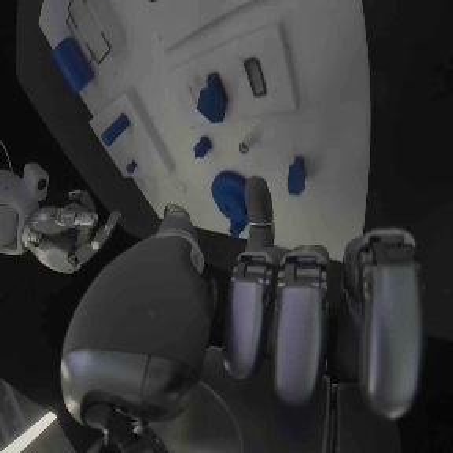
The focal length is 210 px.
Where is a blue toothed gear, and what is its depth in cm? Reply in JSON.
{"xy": [228, 191], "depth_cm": 24.2}
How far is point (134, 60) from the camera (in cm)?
19.3
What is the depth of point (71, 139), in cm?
46.0
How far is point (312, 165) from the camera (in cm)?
17.3
